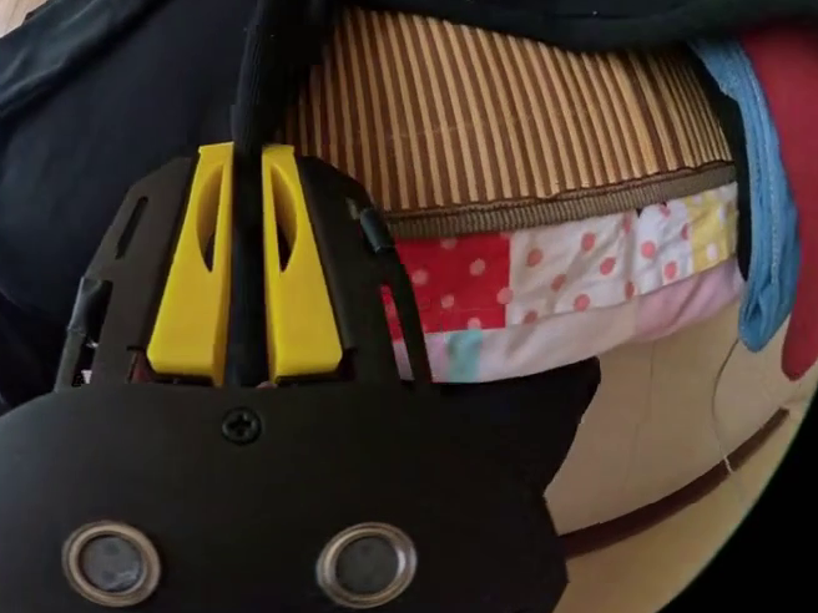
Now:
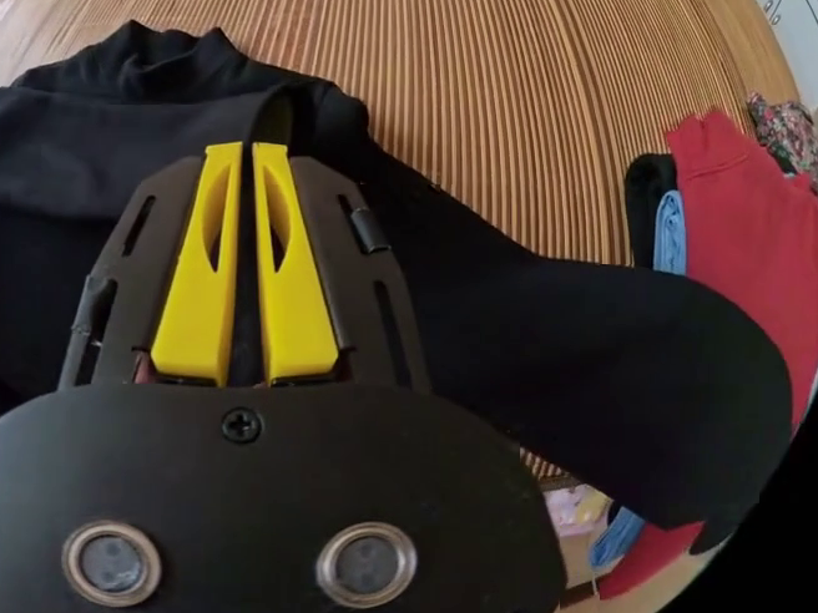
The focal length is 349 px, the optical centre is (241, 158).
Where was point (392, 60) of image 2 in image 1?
out of view
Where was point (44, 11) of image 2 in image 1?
[15, 1]
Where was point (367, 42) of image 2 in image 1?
out of view
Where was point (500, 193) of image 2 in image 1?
out of view
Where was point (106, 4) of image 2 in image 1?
out of view
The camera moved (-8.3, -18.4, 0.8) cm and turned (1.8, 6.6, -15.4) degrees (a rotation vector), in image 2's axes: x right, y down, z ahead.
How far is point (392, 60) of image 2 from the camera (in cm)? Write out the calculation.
In image 1: out of view, so can't triangulate
Depth ≈ 34.9 cm
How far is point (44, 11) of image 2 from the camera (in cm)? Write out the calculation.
In image 1: (15, 1)
Lens distortion: too large to triangulate
Depth ≈ 62.0 cm
